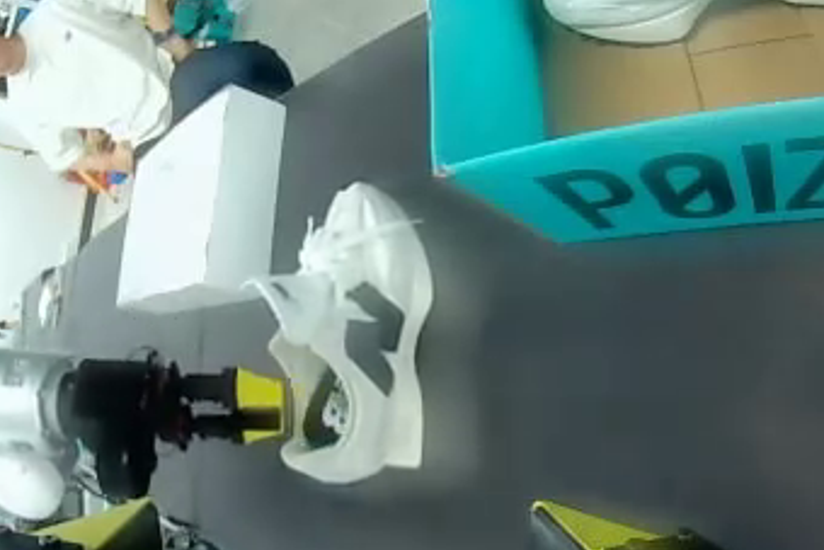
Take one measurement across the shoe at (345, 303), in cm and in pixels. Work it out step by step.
Real span ≈ 26.0 cm
Edge pixels: (329, 207), (374, 472)
Span in pixels = √((374 - 329)² + (472 - 207)²) = 269 px
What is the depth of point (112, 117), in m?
1.387
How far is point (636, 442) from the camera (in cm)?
31.9
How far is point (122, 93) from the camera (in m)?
1.338
